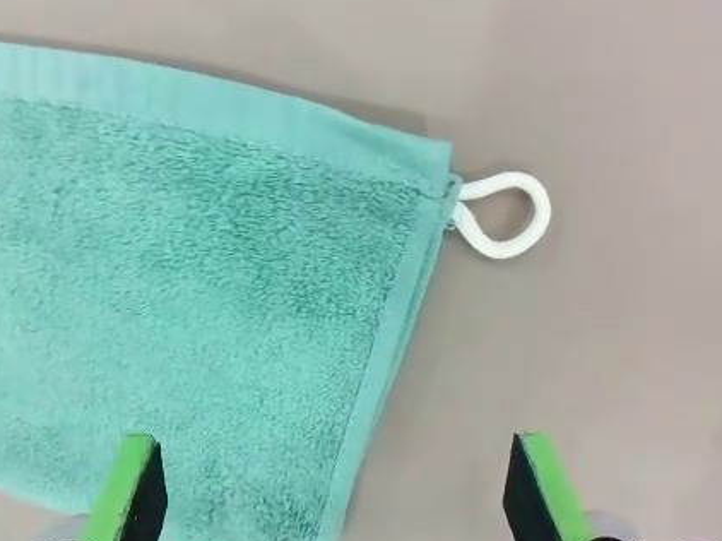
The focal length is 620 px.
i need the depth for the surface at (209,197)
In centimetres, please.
I'd estimate 19.4 centimetres.

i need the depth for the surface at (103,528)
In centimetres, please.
I'd estimate 9.5 centimetres.

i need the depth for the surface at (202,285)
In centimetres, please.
I'd estimate 20.1 centimetres.

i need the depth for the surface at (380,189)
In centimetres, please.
I'd estimate 19.2 centimetres.

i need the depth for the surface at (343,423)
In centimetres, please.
I'd estimate 21.6 centimetres.

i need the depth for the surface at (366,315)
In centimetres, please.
I'd estimate 20.4 centimetres.

